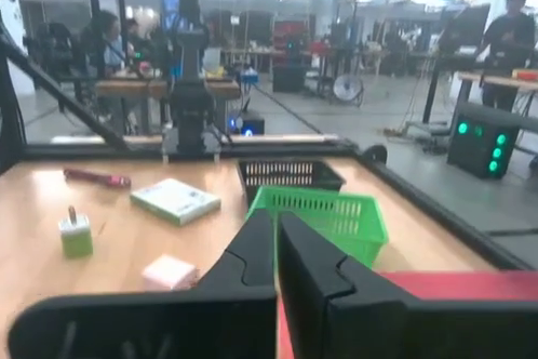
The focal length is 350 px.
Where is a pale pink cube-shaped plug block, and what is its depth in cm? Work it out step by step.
Location: (170, 275)
Edges: (143, 273), (197, 273)
Span in pixels = 197 - 143 = 54 px
True span ≈ 5.3 cm
Distance = focal length · true span / span in pixels = 350 · 5.3 / 54 = 34.4 cm
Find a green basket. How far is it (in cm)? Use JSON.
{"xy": [343, 215], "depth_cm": 46.7}
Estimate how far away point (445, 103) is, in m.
4.354
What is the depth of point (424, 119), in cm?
441.0
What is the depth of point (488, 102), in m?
3.495
